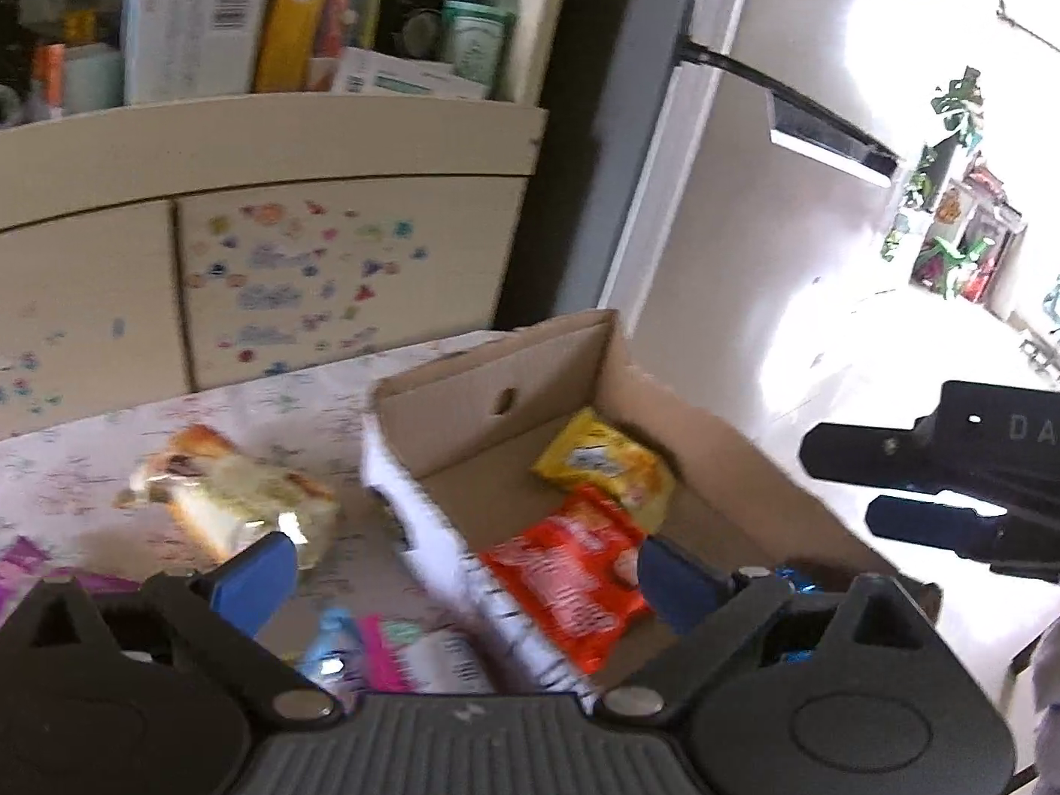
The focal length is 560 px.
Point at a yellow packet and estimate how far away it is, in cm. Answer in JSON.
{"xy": [589, 449], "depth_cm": 35.3}
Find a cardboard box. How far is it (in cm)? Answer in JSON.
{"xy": [456, 433], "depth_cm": 32.7}
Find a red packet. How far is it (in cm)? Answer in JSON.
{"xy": [572, 568], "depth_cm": 26.3}
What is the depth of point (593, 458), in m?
0.347
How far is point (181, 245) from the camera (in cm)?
30.9
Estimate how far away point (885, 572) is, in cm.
25.4
